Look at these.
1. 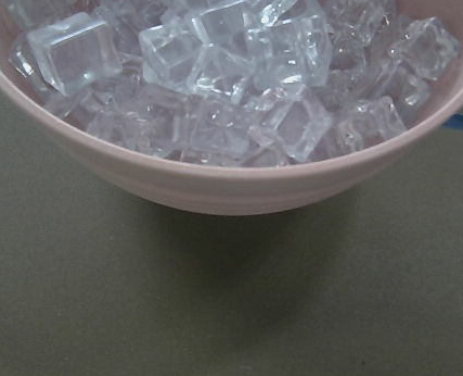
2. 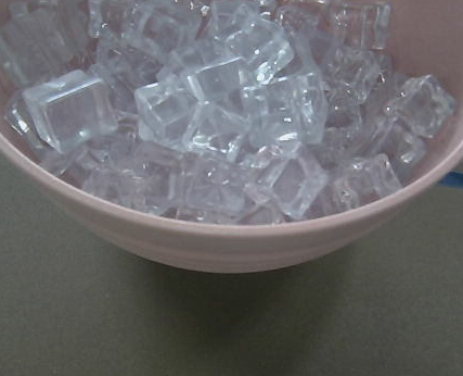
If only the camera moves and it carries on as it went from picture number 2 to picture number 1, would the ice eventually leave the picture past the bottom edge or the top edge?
The top edge.
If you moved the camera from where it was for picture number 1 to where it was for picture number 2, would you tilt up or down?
Up.
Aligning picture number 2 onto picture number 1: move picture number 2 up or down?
Up.
